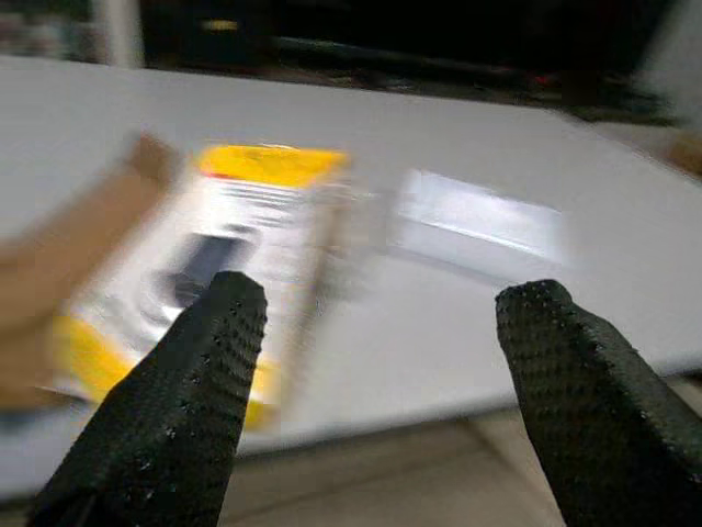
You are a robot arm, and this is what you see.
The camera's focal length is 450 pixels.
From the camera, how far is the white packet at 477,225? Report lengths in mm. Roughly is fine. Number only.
363
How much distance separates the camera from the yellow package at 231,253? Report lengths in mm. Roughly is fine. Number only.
254
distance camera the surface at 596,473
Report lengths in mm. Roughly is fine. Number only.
66
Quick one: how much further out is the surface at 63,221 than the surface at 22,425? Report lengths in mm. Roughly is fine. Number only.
125
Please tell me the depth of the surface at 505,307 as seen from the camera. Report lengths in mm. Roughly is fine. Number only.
102
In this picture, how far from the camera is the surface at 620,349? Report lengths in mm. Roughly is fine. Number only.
71
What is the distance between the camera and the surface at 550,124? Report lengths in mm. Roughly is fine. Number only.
854
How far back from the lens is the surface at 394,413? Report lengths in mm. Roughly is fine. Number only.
234
